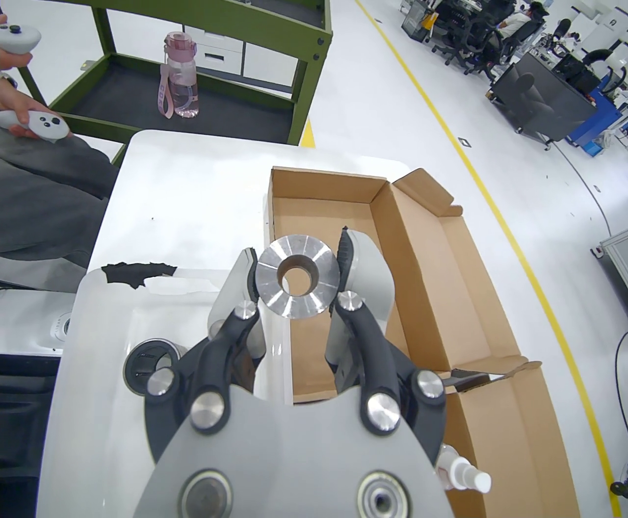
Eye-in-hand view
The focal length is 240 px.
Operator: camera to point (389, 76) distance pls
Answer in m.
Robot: Approximately 2.248 m
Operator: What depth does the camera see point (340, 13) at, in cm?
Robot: Approximately 284.1 cm
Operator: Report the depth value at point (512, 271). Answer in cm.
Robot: Approximately 141.7 cm
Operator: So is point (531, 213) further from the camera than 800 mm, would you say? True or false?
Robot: True
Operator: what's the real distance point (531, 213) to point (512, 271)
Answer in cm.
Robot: Approximately 80.2 cm
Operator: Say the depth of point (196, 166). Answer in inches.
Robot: Approximately 16.6 in
